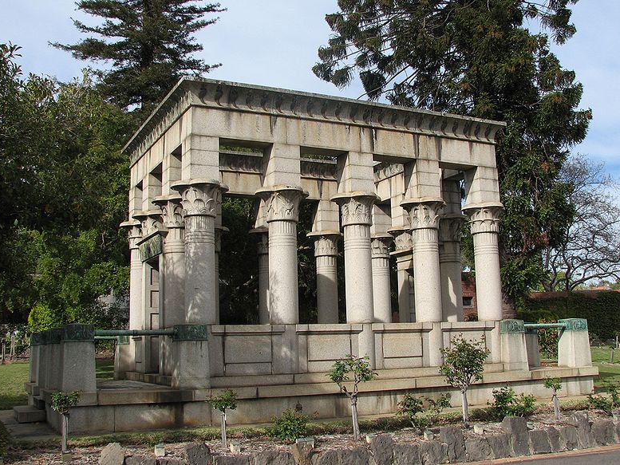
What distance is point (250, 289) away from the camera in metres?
31.0

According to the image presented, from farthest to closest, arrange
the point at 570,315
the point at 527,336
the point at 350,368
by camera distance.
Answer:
the point at 570,315
the point at 527,336
the point at 350,368

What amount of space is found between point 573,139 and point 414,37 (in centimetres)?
814

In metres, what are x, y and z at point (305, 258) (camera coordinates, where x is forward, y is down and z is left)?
(31.64, 1.19, 0.22)

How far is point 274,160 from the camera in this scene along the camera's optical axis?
1668 centimetres

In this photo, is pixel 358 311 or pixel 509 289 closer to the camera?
pixel 358 311

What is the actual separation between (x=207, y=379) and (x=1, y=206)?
17.7 ft

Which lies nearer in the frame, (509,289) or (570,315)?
(509,289)

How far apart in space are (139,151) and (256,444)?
440 inches

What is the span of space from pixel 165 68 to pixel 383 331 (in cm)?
2558

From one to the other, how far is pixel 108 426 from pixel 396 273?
22.3 metres

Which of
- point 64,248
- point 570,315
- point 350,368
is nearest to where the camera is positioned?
point 350,368

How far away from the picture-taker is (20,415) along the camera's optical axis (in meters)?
15.6

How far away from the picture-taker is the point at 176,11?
4094 cm

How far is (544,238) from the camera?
27115 millimetres

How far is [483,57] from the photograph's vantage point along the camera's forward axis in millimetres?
27575

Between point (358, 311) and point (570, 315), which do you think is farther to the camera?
point (570, 315)

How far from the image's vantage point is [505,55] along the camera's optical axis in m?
27.5

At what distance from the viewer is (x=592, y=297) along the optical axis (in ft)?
160

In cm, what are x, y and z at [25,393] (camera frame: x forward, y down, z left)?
(2184, 506, 894)

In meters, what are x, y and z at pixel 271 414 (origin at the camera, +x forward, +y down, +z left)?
(15.02, 3.92, 0.83)

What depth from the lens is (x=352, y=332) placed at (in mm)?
16817

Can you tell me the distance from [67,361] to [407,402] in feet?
22.7
